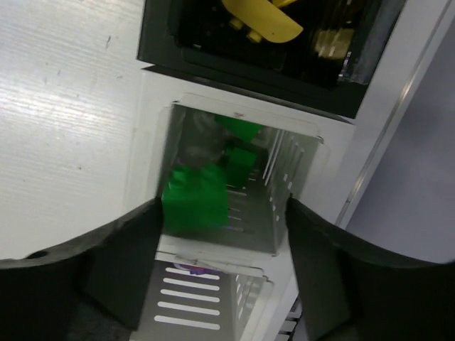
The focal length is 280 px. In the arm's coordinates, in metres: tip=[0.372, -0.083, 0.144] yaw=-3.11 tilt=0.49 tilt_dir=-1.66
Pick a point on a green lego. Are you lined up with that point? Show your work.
Green lego: at (193, 202)
Going straight down, the gripper lands at: (223, 203)
Error right in the image ≈ -0.015 m
Error up in the image ≈ 0.002 m
Image right, in the arm's axes = (cos(yaw), sin(yaw)) = (cos(-3.11), sin(-3.11)) = (-1.000, -0.032)
Image up, in the arm's axes = (-sin(yaw), cos(yaw)) = (0.032, -1.000)
Move = error right × image right + error up × image up = -0.015 × (-1.000, -0.032) + 0.002 × (0.032, -1.000) = (0.015, -0.002) m
Target = tip + move = (0.372, -0.083) + (0.015, -0.002) = (0.387, -0.085) m
Distance to move = √(0.015² + (-0.002)²) = 0.015 m
Lined up (within 0.02 m)? 0.015 < 0.02, so yes
